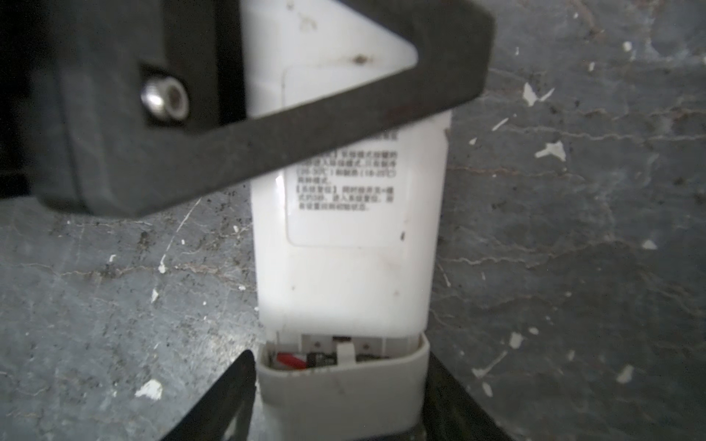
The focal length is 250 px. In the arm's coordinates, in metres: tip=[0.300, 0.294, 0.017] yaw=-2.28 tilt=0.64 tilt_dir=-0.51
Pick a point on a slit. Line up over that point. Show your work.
Slit: at (324, 350)
Going straight down, the gripper lands at: (335, 362)
Offset right in the picture ≈ 0.000 m
Offset up in the picture ≈ 0.009 m
Picture right, in the arm's axes = (cos(yaw), sin(yaw)) = (cos(-2.28), sin(-2.28)) = (-0.651, -0.759)
Picture up, in the arm's axes = (-sin(yaw), cos(yaw)) = (0.759, -0.651)
Move = offset right × picture right + offset up × picture up = 0.000 × (-0.651, -0.759) + 0.009 × (0.759, -0.651) = (0.007, -0.006) m
Target = tip + move = (0.300, 0.294) + (0.007, -0.006) = (0.307, 0.288) m
Length of the move = √(0.007² + (-0.006)²) = 0.009 m
Lined up before moving (within 0.02 m)? 0.009 < 0.02, so yes
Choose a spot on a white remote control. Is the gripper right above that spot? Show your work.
White remote control: at (348, 236)
Going straight down, the gripper lands at: (335, 362)
Offset right in the picture ≈ 0.009 m
Offset up in the picture ≈ 0.042 m
Picture right, in the arm's axes = (cos(yaw), sin(yaw)) = (cos(-2.28), sin(-2.28)) = (-0.651, -0.759)
Picture up, in the arm's axes = (-sin(yaw), cos(yaw)) = (0.759, -0.651)
Move = offset right × picture right + offset up × picture up = 0.009 × (-0.651, -0.759) + 0.042 × (0.759, -0.651) = (0.026, -0.034) m
Target = tip + move = (0.300, 0.294) + (0.026, -0.034) = (0.326, 0.260) m
Length of the move = √(0.026² + (-0.034)²) = 0.043 m
Lined up (within 0.02 m)? 0.043 ≥ 0.02, so no
